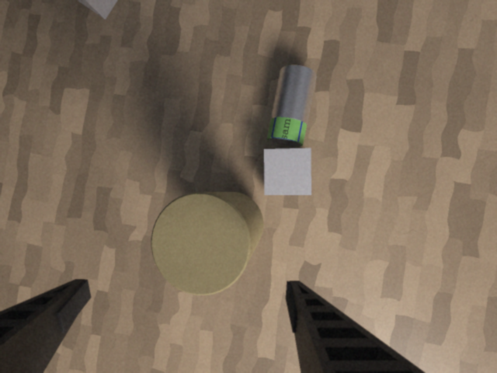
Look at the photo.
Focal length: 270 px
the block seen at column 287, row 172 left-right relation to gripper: right
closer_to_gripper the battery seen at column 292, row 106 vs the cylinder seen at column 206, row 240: cylinder
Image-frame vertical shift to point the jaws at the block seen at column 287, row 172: up
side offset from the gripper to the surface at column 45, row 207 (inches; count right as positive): -5.9
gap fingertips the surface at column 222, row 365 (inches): 5.8
